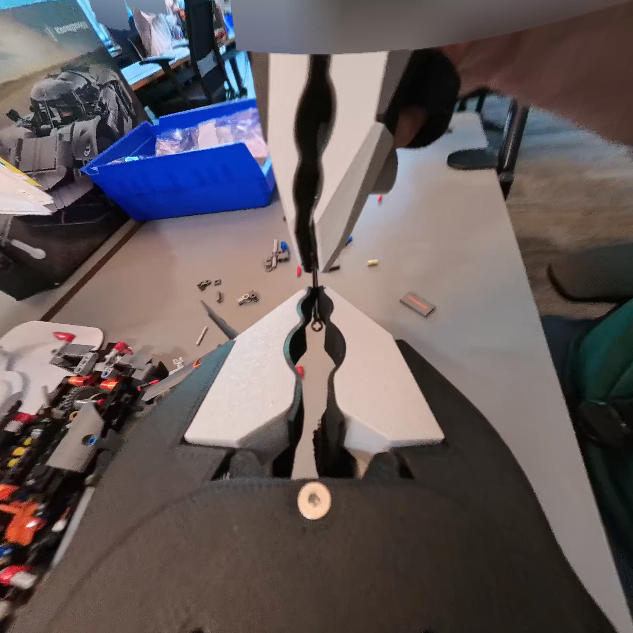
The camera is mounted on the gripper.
Query: depth check: pixel (242, 300) vs pixel (406, 346), which is farther
Result: pixel (242, 300)
Query: How far away from the viewer does pixel (456, 423) sit, in millimeters?
Result: 67
Query: Estimate the distance between the camera and pixel (529, 168). Report lengths in millimeters.
Result: 1622
Query: Which of pixel (136, 199) and pixel (447, 338) is at the greater distance from the camera?
Result: pixel (136, 199)
Query: How far is it from pixel (4, 476) over to pixel (456, 423), in millimeters?
Result: 326
Query: Calculate the distance from pixel (242, 300) to pixel (529, 168). Report lengths in millimeters.
Result: 2101
